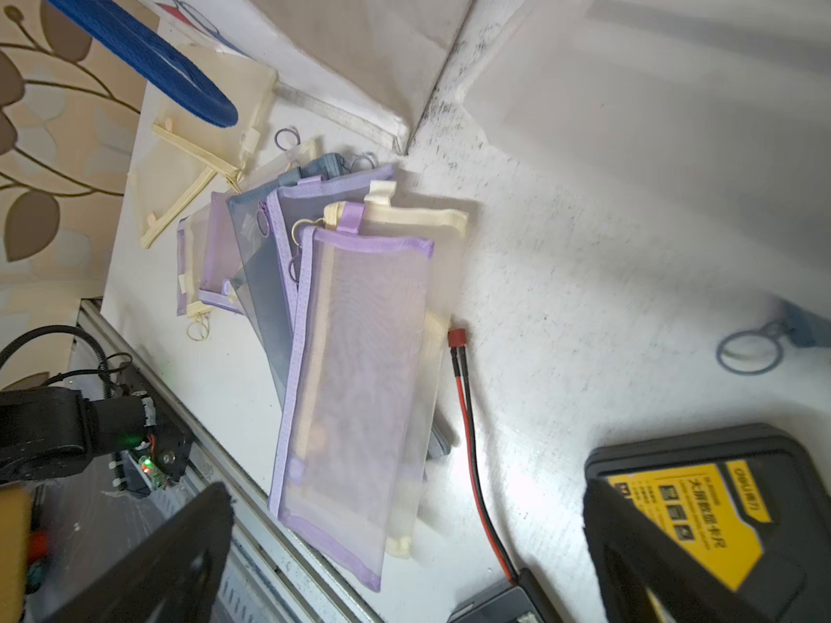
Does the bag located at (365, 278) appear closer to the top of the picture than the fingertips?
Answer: yes
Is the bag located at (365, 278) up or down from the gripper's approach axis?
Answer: down
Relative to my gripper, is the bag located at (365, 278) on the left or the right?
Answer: left
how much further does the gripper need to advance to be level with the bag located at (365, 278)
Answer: 0.21 m
